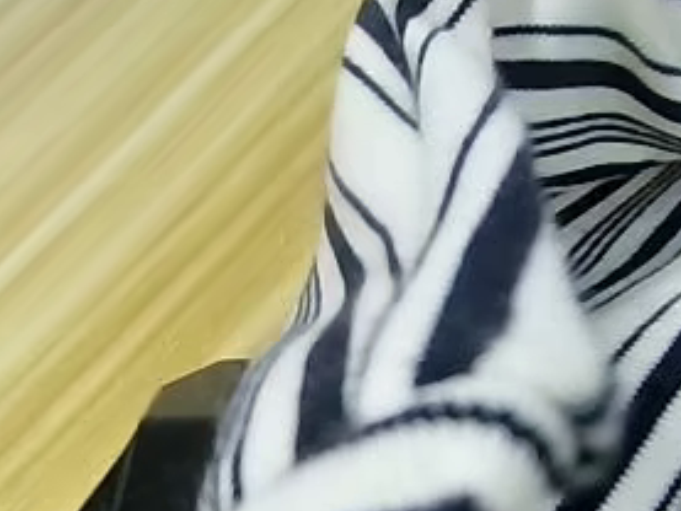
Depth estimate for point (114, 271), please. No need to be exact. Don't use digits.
twenty-three centimetres
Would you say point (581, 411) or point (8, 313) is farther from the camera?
point (8, 313)
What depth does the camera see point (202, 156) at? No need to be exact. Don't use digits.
twenty-five centimetres
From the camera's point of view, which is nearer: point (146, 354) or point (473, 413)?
point (473, 413)
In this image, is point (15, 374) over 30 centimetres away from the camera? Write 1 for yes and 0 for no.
0
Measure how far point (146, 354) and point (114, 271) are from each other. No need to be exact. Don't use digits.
five centimetres
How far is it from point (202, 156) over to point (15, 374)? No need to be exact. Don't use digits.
nine centimetres
